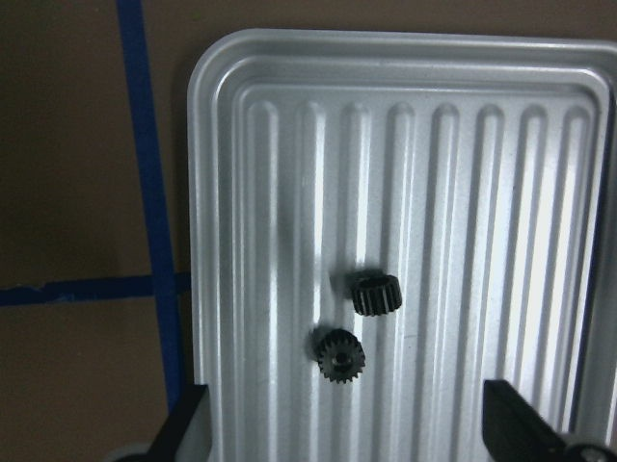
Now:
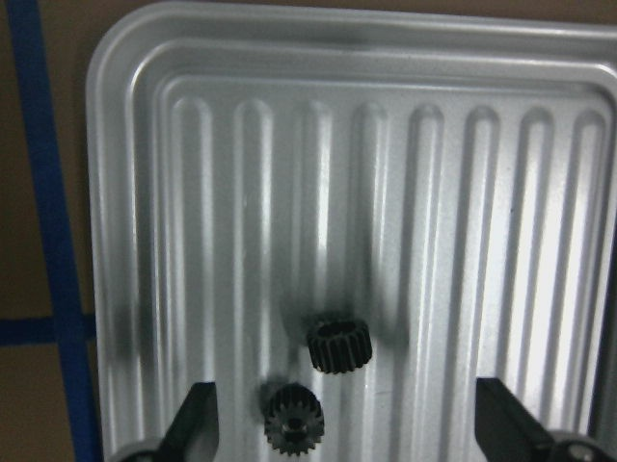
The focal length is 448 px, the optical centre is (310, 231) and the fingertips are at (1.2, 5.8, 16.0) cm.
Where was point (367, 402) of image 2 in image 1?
[398, 344]
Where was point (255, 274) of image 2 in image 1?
[310, 240]
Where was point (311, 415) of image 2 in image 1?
[355, 350]
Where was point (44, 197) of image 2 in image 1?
[147, 181]
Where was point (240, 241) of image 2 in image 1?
[298, 214]
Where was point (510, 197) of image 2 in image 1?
[512, 177]
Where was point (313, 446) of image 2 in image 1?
[356, 375]
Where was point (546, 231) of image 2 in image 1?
[541, 204]
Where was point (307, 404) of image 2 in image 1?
[352, 341]
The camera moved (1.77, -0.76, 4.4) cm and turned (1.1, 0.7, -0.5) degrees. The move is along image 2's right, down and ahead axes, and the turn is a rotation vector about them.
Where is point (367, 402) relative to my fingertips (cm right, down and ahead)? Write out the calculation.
Same point in image 1: (398, 344)
Lens distortion: small
Without the rotation = (398, 344) rotated by (-1.1, -0.7, 0.5) degrees = (392, 354)
Shift in y = 354 - 402 = -48 px
Pixels from centre = 354 - 231 = 123 px
Depth = (focal length * move down - pixels from centre * move ahead) / shift = (448 * (-0.76) - 123 * 4.4) / (-48) = (-340.48 - 541.2) / (-48) = -881.68 / (-48) = 18.4 cm
Right of the camera = (x - centre x) * depth / focal length = (367 - 310) * 18.4 / 448 = 2.3 cm
Down from the camera = (y - centre y) * depth / focal length = (402 - 231) * 18.4 / 448 = 7.0 cm
From the fingertips = (right, down, depth) - fingertips = (2.3, 7.0, 18.4) - (1.2, 5.8, 16.0) = (1.1, 1.2, 2.4) cm
Between the fingers? no
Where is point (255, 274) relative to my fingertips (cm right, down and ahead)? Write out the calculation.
Same point in image 1: (310, 240)
Lens distortion: small
Without the rotation = (310, 240) rotated by (-1.1, -0.7, 0.5) degrees = (304, 249)
Shift in x = 304 - 255 = 49 px
Pixels from centre = 304 - 310 = -6 px
Depth = (focal length * move right - pixels from centre * move ahead) / shift = (448 * 1.77 - (-6) * 4.4) / 49 = (792.96 - (-26.4)) / 49 = 819.36 / 49 = 16.7 cm
Right of the camera = (x - centre x) * depth / focal length = (255 - 310) * 16.7 / 448 = -2.1 cm
Down from the camera = (y - centre y) * depth / focal length = (274 - 231) * 16.7 / 448 = 1.6 cm
From the fingertips = (right, down, depth) - fingertips = (-2.1, 1.6, 16.7) - (1.2, 5.8, 16.0) = (-3.3, -4.2, 0.7) cm
Between the fingers? no
